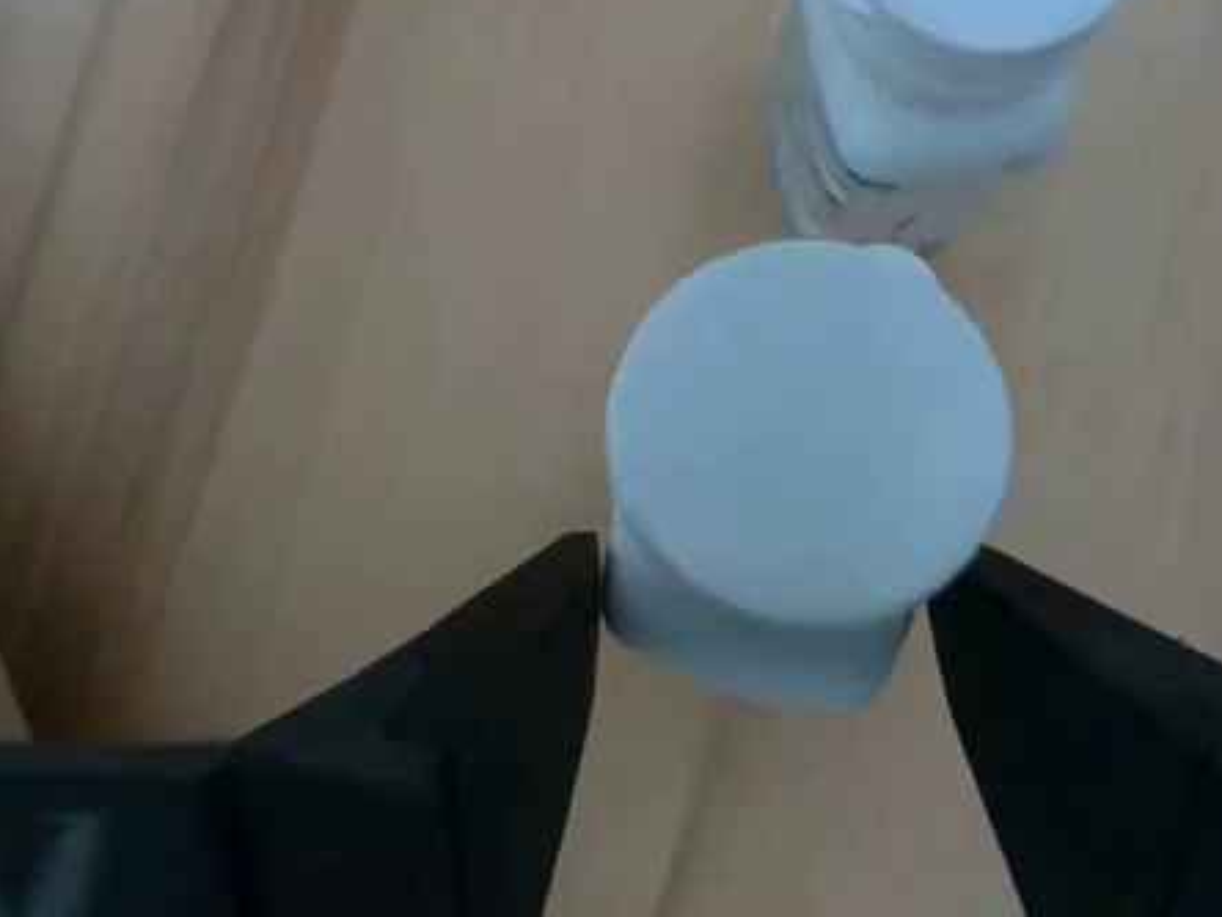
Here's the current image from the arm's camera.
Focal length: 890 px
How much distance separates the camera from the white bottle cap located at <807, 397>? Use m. 0.083 m
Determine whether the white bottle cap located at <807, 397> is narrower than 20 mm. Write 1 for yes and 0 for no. 0
